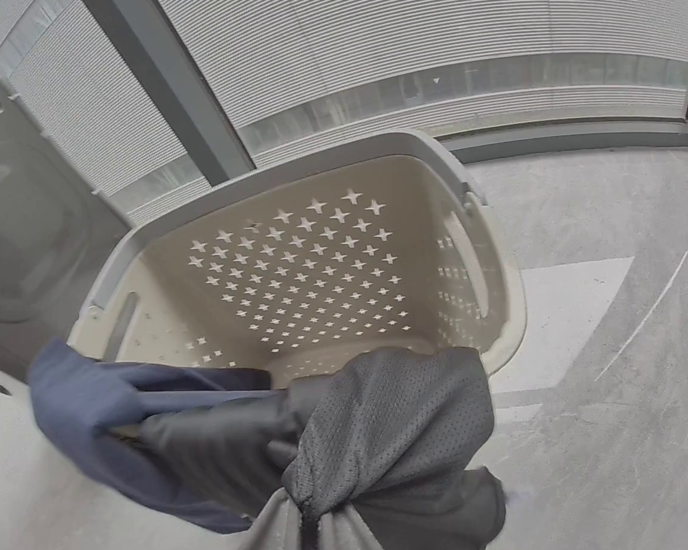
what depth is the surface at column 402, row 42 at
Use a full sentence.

Relative to the camera, the surface at column 402, row 42 sits at a depth of 27.2 in.

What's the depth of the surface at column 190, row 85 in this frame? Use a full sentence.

Measured from the camera, the surface at column 190, row 85 is 26.5 in away.

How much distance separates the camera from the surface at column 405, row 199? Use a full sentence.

The camera sees the surface at column 405, row 199 at a depth of 12.7 in.

